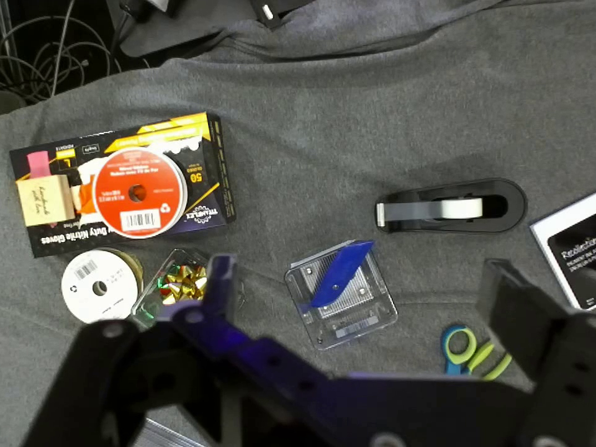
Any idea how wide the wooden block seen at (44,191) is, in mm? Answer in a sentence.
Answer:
The width across the wooden block seen at (44,191) works out to 56 millimetres.
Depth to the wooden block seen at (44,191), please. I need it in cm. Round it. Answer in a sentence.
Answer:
Seen from the camera, the wooden block seen at (44,191) lies at a depth of 51 centimetres.
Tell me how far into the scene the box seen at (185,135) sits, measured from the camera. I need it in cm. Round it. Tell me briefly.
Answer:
The box seen at (185,135) sits 52 centimetres from the camera.
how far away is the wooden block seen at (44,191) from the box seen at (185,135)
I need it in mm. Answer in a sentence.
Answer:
The 3D distance between the box seen at (185,135) and the wooden block seen at (44,191) comes to 170 millimetres.
